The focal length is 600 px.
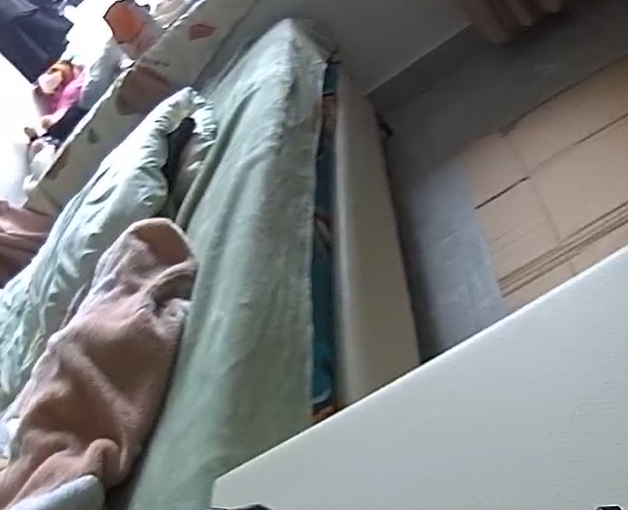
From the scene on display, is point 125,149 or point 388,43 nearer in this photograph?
point 125,149

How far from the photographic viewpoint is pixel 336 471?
1.030 ft

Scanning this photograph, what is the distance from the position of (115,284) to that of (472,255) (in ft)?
2.21

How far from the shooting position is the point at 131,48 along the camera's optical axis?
70.54 inches

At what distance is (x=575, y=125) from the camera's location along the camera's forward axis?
3.694 ft

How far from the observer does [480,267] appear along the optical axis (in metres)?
1.05

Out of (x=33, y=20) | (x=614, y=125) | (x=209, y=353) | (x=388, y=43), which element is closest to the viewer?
(x=209, y=353)

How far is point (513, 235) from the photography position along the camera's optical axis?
1044mm

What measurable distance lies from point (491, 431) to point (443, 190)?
109.4 centimetres

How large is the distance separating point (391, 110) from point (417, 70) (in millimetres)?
151

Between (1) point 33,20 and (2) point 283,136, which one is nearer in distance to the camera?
(2) point 283,136

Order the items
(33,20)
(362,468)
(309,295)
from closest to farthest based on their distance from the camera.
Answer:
(362,468), (309,295), (33,20)

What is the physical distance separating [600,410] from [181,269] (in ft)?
1.75

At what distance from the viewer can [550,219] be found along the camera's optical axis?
3.285 ft

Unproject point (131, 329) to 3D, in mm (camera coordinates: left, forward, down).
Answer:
(182, 568, 68)

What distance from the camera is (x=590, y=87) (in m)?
1.17

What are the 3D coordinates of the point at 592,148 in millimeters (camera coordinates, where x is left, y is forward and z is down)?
(-517, 1040, -220)

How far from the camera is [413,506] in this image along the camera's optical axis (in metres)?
0.26

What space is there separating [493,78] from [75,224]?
108.8 centimetres

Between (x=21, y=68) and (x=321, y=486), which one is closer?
(x=321, y=486)

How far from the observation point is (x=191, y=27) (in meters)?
1.64

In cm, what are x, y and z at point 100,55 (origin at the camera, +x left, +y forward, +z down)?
(89.0, 226.4, -84.1)

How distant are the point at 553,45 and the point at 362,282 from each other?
0.97 m
